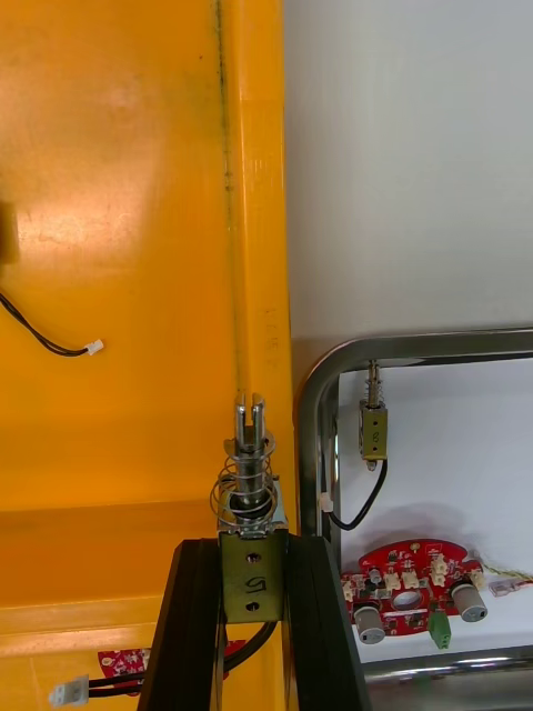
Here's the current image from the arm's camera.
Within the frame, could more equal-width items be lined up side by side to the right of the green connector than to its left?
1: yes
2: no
2
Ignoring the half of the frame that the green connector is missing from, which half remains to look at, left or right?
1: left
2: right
2
